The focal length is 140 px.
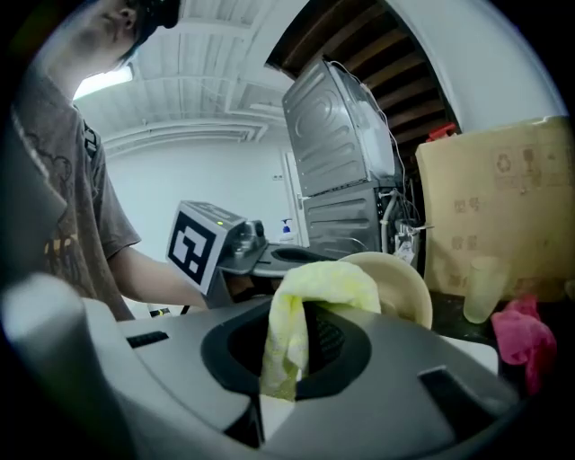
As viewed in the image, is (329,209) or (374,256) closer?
(374,256)

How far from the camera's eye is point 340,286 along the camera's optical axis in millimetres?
83

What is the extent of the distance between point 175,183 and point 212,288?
7.600 ft

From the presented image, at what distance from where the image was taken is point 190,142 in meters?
1.647

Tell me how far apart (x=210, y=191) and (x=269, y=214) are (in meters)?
1.022

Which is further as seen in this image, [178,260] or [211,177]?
[211,177]

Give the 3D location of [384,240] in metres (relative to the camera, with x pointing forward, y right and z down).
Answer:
(0.518, 0.417, 0.052)

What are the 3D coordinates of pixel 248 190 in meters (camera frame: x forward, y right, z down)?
(2.132, -0.669, -0.631)

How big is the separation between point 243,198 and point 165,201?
1.202 metres

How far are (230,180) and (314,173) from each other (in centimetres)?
170.6

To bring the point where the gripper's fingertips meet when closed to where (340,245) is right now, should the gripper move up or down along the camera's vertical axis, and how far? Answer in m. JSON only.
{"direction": "down", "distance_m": 0.044}

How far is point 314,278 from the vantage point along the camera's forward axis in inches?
3.27

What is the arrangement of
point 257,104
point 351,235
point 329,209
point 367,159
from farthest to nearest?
1. point 257,104
2. point 329,209
3. point 351,235
4. point 367,159

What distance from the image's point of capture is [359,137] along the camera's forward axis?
0.498 meters

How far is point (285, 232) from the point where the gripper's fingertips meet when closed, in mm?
449

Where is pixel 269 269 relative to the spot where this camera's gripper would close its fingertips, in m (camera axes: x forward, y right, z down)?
(0.007, -0.010, -0.018)

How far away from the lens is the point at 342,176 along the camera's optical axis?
0.608 metres

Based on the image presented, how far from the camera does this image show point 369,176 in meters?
0.522

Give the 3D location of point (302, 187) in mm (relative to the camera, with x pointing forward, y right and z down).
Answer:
(872, 87, -272)

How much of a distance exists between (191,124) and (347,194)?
85.05 inches

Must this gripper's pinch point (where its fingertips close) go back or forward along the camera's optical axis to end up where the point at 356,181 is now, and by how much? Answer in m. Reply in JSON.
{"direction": "forward", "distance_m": 0.453}

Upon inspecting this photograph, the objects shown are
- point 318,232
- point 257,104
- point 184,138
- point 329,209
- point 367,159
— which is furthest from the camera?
point 184,138

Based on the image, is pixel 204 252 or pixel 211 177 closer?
pixel 204 252

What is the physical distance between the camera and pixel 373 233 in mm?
549

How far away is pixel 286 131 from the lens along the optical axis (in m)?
2.298

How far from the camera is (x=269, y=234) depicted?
7.509 ft

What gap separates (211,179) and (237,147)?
0.705m
